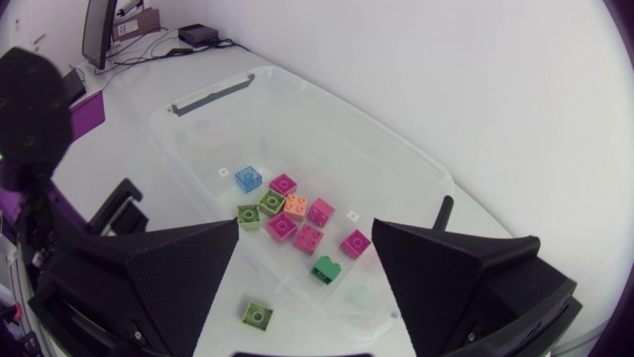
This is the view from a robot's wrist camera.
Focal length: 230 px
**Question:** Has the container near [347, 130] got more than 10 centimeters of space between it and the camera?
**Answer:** yes

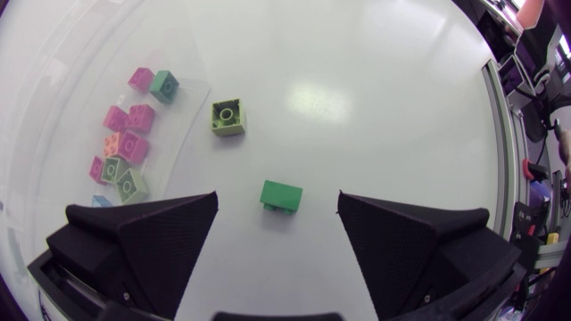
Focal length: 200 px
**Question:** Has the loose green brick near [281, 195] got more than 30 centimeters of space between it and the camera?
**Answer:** no

